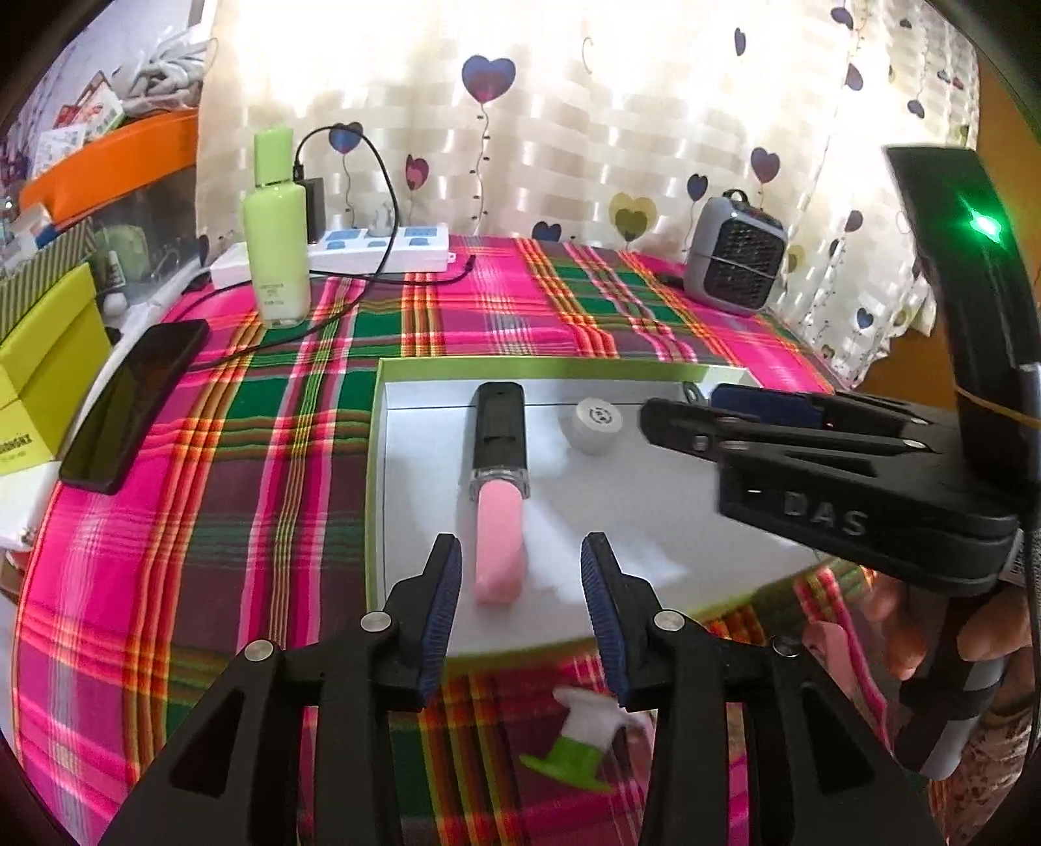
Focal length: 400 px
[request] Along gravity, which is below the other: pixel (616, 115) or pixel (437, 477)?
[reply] pixel (437, 477)
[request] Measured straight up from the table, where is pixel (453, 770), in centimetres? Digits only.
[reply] 0.0
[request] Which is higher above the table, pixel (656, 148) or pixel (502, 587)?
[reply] pixel (656, 148)
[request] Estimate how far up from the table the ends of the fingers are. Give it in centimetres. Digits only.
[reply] 3.7
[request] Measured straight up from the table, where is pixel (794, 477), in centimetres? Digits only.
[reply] 10.6
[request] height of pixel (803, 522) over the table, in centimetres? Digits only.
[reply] 10.0
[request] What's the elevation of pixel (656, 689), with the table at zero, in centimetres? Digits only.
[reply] 8.2
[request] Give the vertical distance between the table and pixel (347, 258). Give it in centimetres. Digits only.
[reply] 1.8
